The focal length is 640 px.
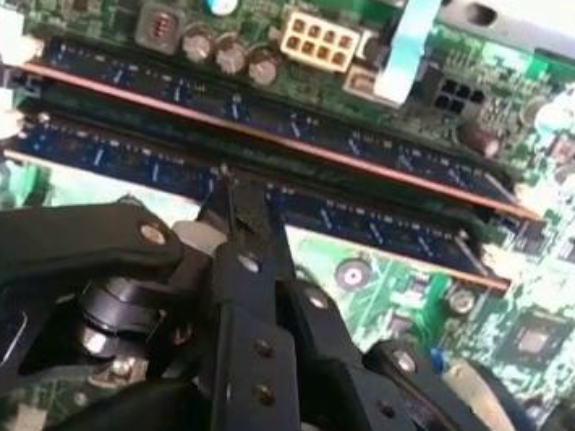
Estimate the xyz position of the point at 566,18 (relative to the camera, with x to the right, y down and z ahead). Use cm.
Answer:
(8.2, -5.8, 20.0)

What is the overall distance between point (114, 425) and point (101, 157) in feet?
0.329

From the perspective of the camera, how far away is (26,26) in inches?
6.58

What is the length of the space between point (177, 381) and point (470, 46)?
5.44 inches

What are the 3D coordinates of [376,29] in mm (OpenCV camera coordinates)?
(23, -49, 175)

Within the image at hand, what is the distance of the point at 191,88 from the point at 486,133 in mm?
84

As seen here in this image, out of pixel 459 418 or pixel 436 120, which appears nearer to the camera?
pixel 459 418

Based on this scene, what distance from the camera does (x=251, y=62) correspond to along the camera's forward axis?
167 millimetres

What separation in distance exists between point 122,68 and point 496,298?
0.475 feet

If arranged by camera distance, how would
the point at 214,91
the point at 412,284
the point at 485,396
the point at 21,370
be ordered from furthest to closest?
the point at 412,284 > the point at 485,396 > the point at 214,91 > the point at 21,370

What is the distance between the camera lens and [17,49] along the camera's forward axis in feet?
0.488

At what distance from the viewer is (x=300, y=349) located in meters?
0.108

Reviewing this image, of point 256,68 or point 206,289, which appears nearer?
point 206,289

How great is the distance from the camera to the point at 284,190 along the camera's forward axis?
0.597ft

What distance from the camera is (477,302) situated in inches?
8.79

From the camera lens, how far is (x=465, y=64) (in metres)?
0.187

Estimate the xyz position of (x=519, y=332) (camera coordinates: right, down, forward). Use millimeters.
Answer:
(80, 41, 231)

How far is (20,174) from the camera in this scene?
184 millimetres

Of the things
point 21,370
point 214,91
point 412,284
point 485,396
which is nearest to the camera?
point 21,370

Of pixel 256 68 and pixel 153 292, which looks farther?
pixel 256 68

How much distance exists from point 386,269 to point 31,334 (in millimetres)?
140

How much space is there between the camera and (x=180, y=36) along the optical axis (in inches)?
6.59

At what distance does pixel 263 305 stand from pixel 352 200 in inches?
3.52
